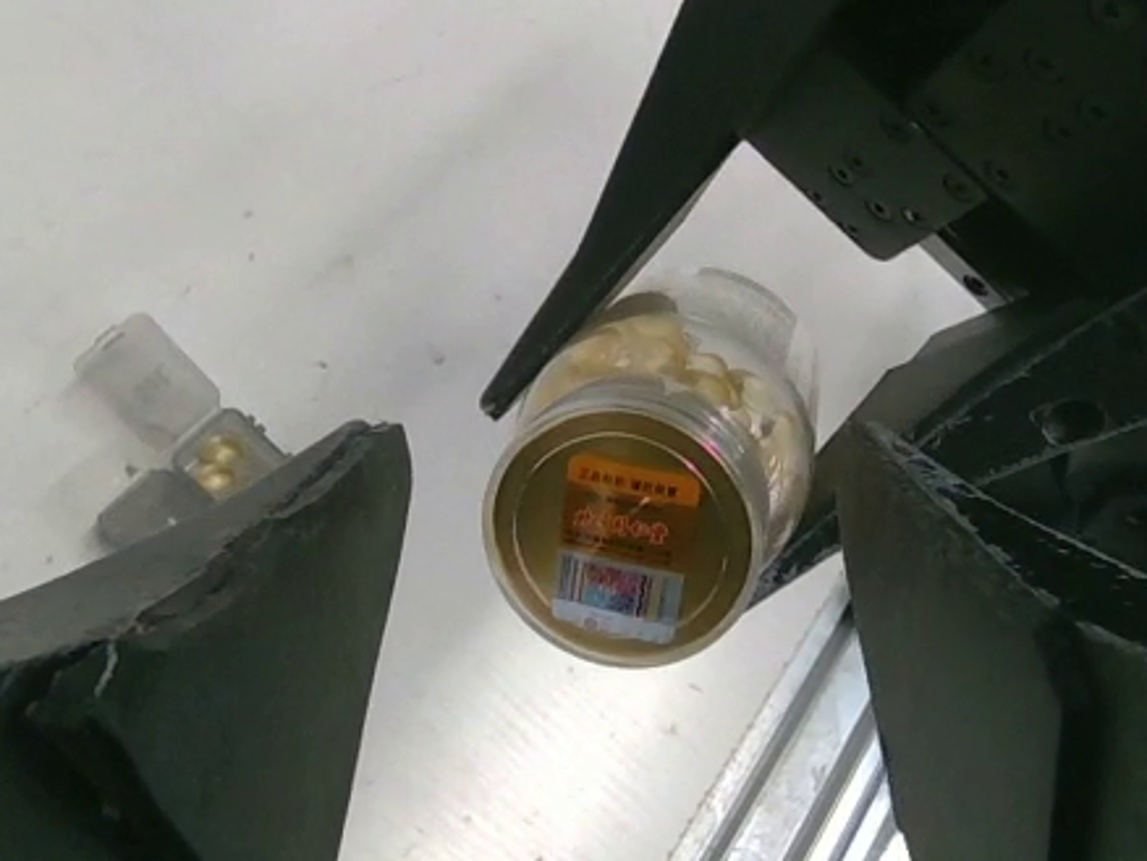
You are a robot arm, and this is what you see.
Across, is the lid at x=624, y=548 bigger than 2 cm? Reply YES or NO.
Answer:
YES
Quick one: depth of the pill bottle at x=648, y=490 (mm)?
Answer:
139 mm
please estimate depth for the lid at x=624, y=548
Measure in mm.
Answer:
141 mm
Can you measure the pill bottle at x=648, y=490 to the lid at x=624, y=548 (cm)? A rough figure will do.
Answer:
1 cm
